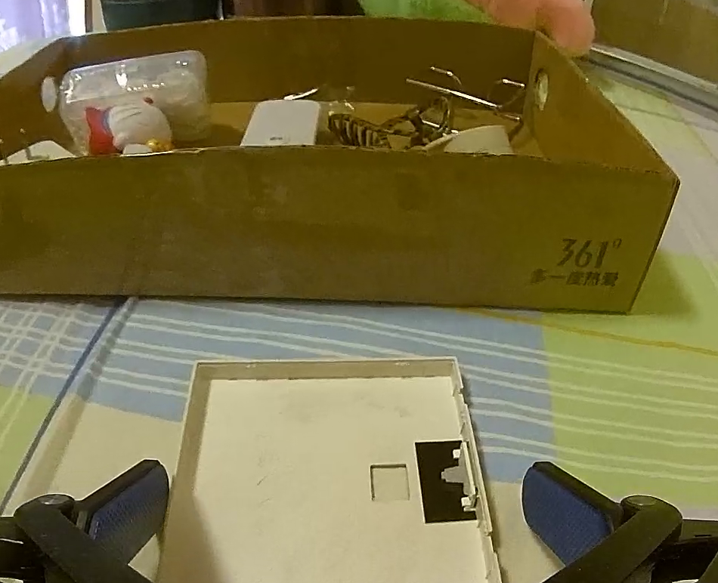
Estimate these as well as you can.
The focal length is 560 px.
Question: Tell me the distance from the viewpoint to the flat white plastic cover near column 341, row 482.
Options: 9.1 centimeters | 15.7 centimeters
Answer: 15.7 centimeters

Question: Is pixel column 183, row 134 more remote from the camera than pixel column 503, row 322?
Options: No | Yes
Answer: Yes

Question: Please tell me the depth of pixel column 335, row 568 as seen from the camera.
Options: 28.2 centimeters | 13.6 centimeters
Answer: 13.6 centimeters

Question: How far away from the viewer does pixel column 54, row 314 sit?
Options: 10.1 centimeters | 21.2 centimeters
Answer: 21.2 centimeters

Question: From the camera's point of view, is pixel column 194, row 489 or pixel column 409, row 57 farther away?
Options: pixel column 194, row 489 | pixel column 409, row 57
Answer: pixel column 409, row 57

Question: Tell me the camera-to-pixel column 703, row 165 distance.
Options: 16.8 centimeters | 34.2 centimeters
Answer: 34.2 centimeters

